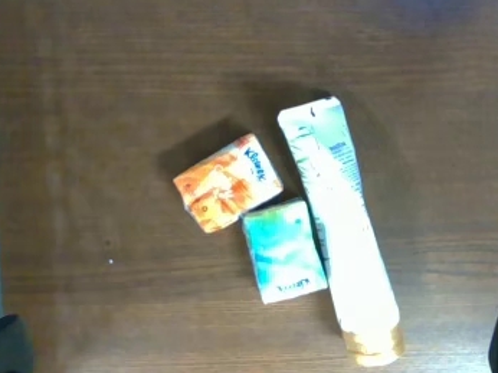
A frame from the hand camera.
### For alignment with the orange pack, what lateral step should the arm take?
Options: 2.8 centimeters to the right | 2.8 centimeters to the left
2.8 centimeters to the left

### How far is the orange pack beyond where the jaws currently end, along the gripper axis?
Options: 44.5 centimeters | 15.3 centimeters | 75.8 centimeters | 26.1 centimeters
26.1 centimeters

